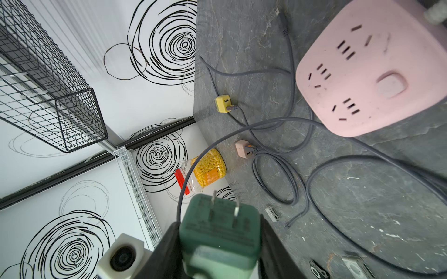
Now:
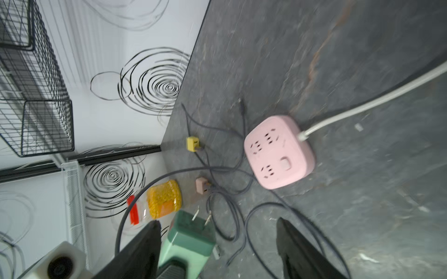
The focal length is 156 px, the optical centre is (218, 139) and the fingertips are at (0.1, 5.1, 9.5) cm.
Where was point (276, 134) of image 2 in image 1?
[365, 35]
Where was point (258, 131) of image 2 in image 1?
[320, 46]
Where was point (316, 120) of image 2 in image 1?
out of view
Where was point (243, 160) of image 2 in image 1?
[294, 106]
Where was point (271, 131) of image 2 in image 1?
[352, 33]
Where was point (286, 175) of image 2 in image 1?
[393, 107]
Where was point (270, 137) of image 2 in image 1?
[350, 45]
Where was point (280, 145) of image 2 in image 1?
[377, 51]
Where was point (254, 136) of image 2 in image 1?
[313, 58]
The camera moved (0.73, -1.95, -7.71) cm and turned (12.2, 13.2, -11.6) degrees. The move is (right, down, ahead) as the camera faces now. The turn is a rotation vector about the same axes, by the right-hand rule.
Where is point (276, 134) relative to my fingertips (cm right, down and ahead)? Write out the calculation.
Same point in image 1: (365, 35)
Lens distortion: small
Without the rotation = (365, 35) rotated by (-12.2, -13.2, 11.6) degrees = (310, 110)
Parallax in x = 310 − 276 = 34 px
Pixels from centre = 310 − 218 = 92 px
Depth = (focal length × move right − pixels from centre × move ahead) / parallax = (156 × 0.73 − 92 × (-7.71)) / 34 = (113.88 − (-709.32)) / 34 = 823.2 / 34 = 24.2 cm
Right of the camera ≈ 8.9 cm
Down from the camera ≈ -0.6 cm
Offset = (right, down, depth) − fingertips = (8.9, -0.6, 24.2) − (0.1, 5.1, 9.5) = (8.8, -5.7, 14.7) cm
Between the fingers? no
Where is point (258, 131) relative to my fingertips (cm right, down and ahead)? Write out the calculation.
Same point in image 1: (320, 46)
Lens distortion: small, but non-square pixels can throw off triangulation
Depth by eye ≈ 26.7 cm
Right of the camera ≈ 6.7 cm
Down from the camera ≈ -1.2 cm
Offset = (right, down, depth) − fingertips = (6.7, -1.2, 26.7) − (0.1, 5.1, 9.5) = (6.6, -6.3, 17.2) cm
Between the fingers? no
